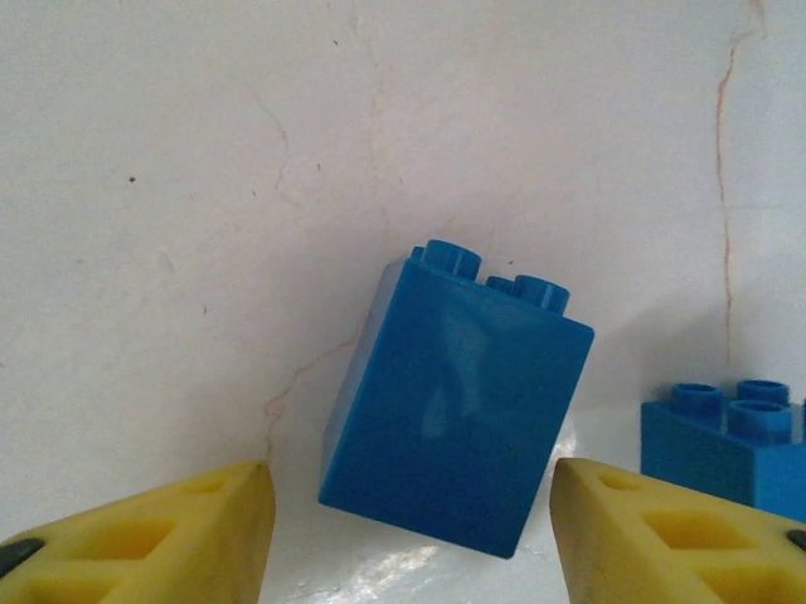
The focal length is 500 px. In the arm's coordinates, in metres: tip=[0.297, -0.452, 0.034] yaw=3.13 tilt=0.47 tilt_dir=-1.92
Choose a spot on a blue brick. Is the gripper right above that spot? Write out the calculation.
Blue brick: pixel (466, 368)
Where the gripper would land: (411, 485)
Gap right in the picture: about 0.007 m
Gap up in the picture: about 0.024 m
Picture right, in the arm's axes = (cos(yaw), sin(yaw)) = (cos(3.13), sin(3.13)) = (-1.000, 0.012)
Picture up, in the arm's axes = (-sin(yaw), cos(yaw)) = (-0.012, -1.000)
Move = gap right * picture right + gap up * picture up = 0.007 * (-1.000, 0.012) + 0.024 * (-0.012, -1.000) = (-0.007, -0.024) m
New position = tip + move = (0.297, -0.452) + (-0.007, -0.024) = (0.290, -0.476) m
Distance to move = sqrt((-0.007)^2 + (-0.024)^2) = 0.025 m
Lined up (within 0.02 m)? 0.025 >= 0.02, so no
